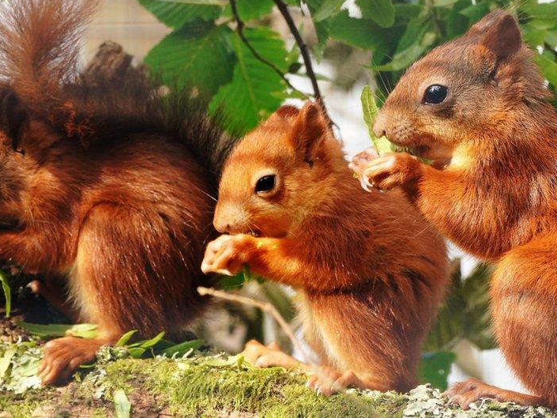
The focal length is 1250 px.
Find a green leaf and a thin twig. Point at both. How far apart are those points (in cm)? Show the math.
Green leaf: pixel (252, 82), depth ≈ 58.1 cm
Thin twig: pixel (265, 309), depth ≈ 42.8 cm
Gap in the image plane ≈ 9.3 cm
Depth gap = 58.1 − 42.8 = 15.3 cm
Total distance = √(gap in the image plane² + depth gap²) = √(9.3² + 15.3²) = 17.9 cm
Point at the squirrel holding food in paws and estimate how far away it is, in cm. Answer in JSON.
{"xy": [528, 226], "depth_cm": 42.1}
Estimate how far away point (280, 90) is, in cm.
58.1
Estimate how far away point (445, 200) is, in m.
0.427
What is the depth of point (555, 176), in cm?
41.9
